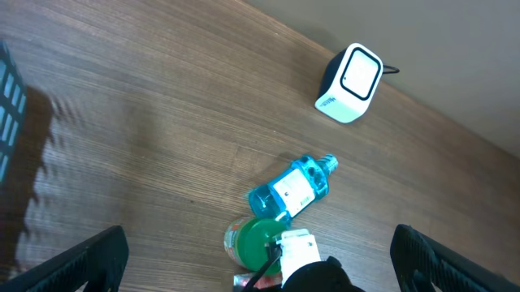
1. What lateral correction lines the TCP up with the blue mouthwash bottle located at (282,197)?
Probably 1.3 inches to the right.
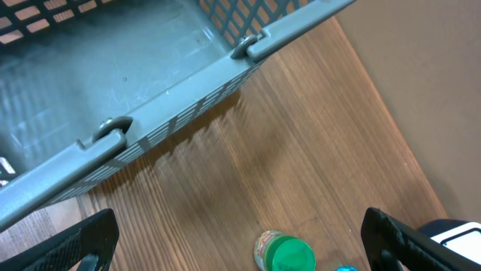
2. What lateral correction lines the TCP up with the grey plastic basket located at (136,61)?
Probably 6.6 inches to the left.
